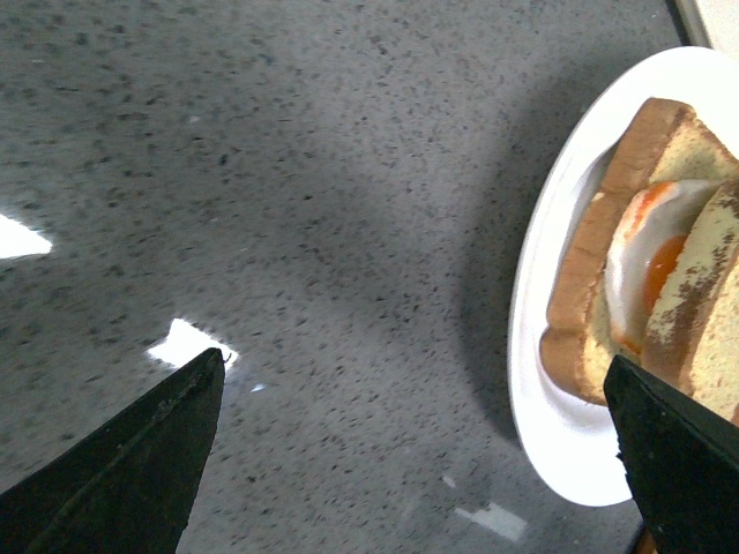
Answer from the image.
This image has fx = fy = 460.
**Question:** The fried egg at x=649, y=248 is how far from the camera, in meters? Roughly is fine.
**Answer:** The depth is 0.20 meters.

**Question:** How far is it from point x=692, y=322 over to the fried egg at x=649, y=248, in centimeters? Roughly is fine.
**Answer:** That's roughly 4 centimeters.

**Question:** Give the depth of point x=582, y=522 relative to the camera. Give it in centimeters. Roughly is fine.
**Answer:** I'd estimate 28 centimeters.

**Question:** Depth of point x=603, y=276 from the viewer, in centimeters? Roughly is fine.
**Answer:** Looks like 20 centimeters.

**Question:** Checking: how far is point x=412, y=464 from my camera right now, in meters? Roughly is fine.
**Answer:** Its depth is about 0.20 meters.

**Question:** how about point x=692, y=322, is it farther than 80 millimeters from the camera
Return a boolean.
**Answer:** true

